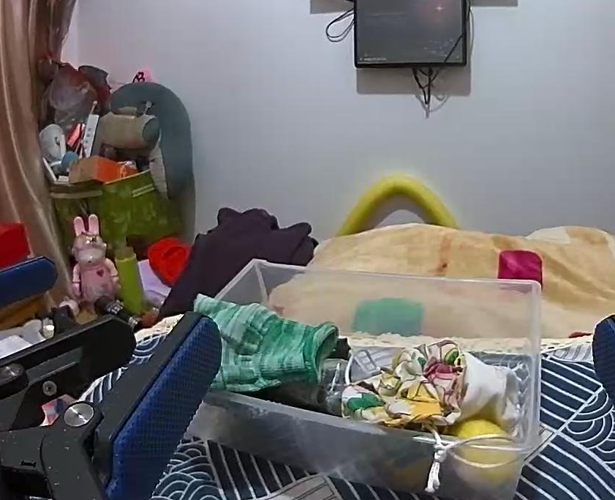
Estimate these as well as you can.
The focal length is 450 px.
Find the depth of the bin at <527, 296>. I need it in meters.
Around 0.318 m.
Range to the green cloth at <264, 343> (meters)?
Around 0.299 m.
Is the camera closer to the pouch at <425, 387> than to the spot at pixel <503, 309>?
Yes.
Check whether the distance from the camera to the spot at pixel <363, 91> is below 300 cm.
Yes.
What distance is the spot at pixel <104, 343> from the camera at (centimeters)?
Around 14.2 cm.
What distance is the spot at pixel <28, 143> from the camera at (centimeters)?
Around 160.7 cm.
